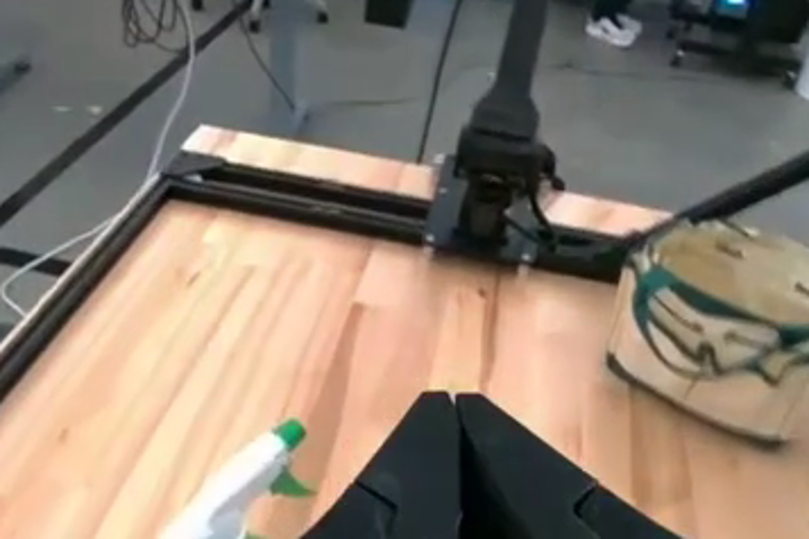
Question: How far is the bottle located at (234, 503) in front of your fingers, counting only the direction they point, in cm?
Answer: about 23.2 cm

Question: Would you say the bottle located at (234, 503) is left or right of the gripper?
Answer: left

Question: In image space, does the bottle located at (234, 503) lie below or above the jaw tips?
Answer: below

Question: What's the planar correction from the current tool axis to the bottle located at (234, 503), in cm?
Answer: 9.3 cm to the left, 17.5 cm down

